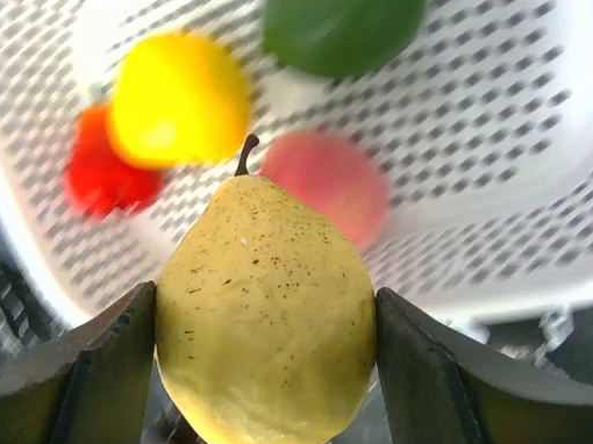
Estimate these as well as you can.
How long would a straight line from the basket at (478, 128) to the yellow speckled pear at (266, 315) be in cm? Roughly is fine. Roughly 18 centimeters
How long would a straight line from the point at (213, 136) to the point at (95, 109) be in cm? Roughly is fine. Roughly 11 centimeters
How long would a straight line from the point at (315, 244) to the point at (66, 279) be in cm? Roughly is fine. Roughly 22 centimeters
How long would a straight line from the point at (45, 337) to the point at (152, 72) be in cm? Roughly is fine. Roughly 33 centimeters
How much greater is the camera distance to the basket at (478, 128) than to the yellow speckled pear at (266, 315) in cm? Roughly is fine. Roughly 13 centimeters
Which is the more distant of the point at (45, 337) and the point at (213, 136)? The point at (45, 337)
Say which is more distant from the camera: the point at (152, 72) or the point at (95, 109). The point at (95, 109)
